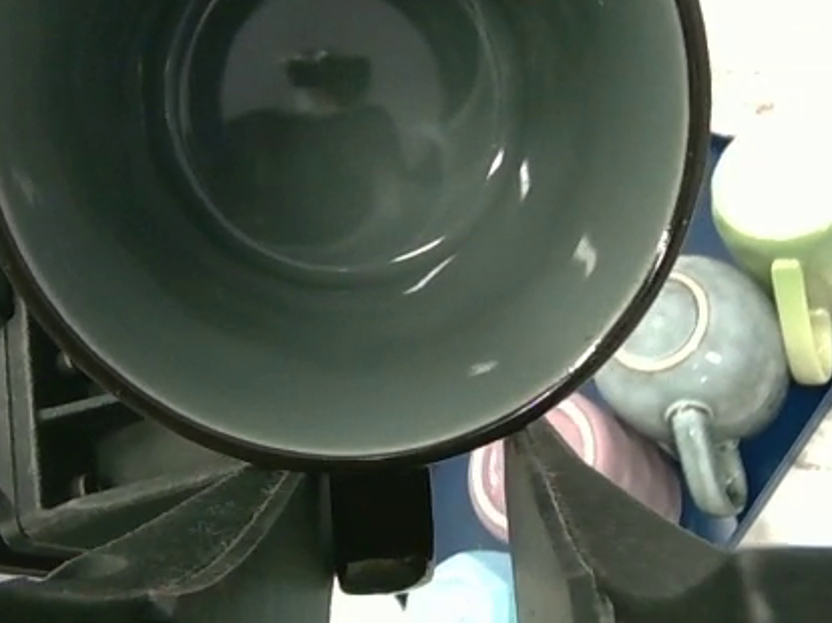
Suppose you trimmed away the left half of the picture. Would most of the pale green mug at (814, 220) remain? -> yes
If a plan requires the pale green mug at (814, 220) to be left of the gripper in the camera view, is that requirement met? -> no
